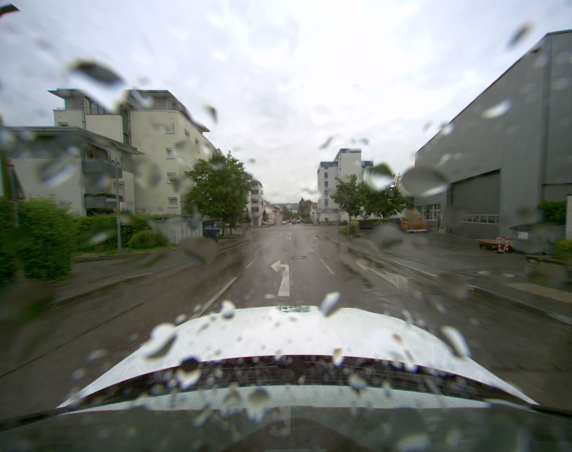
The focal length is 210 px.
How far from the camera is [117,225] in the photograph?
12.5 metres

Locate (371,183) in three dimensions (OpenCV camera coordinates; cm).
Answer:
(1392, -691, 3638)

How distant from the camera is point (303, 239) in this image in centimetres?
2230

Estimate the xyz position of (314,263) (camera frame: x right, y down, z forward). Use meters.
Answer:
(0.96, 1.50, 8.49)

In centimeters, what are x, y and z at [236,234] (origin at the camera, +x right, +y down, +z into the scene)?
(-711, 125, 2848)

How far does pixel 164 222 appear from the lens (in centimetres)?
1615

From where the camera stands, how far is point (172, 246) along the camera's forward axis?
14.5 m

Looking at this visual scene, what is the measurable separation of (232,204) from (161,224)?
8.50m

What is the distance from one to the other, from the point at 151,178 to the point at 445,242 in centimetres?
2860

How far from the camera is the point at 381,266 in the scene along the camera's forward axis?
783cm

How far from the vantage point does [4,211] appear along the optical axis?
457 centimetres

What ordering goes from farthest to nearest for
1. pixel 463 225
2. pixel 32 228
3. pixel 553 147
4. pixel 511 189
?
pixel 463 225 → pixel 511 189 → pixel 553 147 → pixel 32 228

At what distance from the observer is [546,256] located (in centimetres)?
527

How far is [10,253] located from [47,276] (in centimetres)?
115

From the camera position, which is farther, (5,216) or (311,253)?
(311,253)

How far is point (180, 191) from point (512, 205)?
2836cm

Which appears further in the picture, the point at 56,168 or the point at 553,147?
the point at 56,168

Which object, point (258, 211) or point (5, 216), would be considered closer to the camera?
point (5, 216)

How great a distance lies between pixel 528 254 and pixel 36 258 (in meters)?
12.4

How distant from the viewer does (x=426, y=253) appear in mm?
10136

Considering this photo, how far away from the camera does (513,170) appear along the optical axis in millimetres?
13013

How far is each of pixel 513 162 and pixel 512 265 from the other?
33.2ft

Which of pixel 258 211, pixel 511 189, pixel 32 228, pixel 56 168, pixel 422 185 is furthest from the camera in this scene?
pixel 258 211
